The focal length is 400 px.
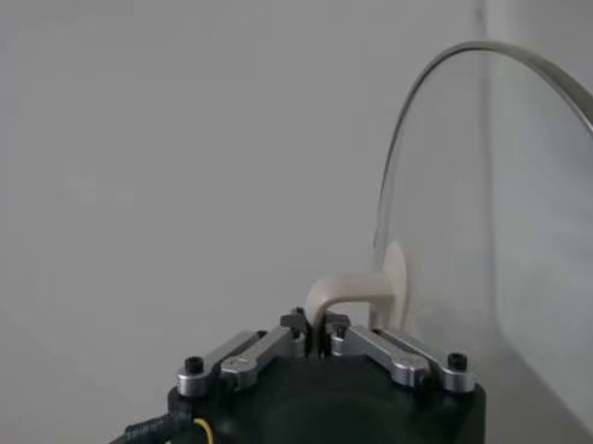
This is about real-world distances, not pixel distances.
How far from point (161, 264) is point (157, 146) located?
0.144 meters

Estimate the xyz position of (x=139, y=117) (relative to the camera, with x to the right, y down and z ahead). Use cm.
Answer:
(-17.6, -11.7, 44.2)

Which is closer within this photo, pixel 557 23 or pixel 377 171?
pixel 557 23

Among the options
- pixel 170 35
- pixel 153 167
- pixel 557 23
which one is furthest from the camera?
pixel 153 167

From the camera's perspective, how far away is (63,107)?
1.449ft

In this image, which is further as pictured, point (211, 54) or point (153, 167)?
point (153, 167)

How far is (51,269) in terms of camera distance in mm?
492

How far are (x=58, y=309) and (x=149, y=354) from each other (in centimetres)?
13.0

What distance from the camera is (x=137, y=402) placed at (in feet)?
1.770

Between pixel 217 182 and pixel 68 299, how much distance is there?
253 millimetres

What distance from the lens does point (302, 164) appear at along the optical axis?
0.453 meters

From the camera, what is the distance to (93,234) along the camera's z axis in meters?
0.479

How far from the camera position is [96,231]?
0.478 metres

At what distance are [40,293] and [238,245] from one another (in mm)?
268

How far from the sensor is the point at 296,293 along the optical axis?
0.493 metres

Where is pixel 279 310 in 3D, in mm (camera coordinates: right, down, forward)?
(-22, 112, 500)

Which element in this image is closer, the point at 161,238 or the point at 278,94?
the point at 278,94

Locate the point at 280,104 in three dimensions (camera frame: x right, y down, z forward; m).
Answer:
(-0.017, -0.129, 0.437)

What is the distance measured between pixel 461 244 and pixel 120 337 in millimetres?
445

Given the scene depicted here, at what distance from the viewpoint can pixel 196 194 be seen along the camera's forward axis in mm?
464

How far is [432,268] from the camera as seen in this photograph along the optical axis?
480 mm

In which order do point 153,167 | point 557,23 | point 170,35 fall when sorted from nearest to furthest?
point 557,23, point 170,35, point 153,167

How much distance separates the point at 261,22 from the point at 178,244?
0.267 metres
